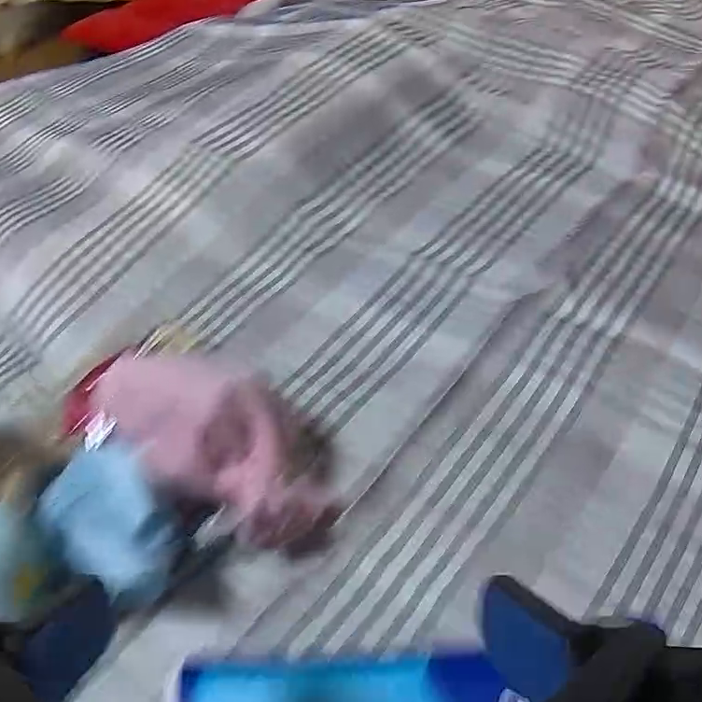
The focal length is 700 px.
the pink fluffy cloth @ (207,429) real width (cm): 5.7
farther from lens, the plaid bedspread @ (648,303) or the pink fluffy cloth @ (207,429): plaid bedspread
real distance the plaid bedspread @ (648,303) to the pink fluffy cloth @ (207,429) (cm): 26.5
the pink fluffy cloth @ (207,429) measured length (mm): 121
